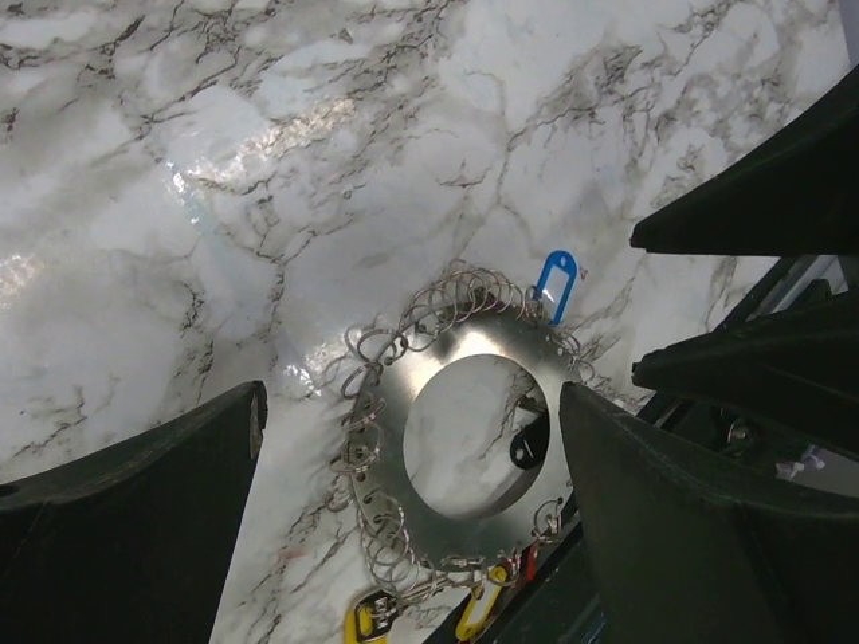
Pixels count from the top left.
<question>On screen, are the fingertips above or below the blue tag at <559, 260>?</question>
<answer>Below.</answer>
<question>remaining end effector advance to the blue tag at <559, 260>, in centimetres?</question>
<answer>14.6cm.</answer>
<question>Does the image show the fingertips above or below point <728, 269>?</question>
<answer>Below.</answer>
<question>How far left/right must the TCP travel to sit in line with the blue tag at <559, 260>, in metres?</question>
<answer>Right by 0.080m.</answer>
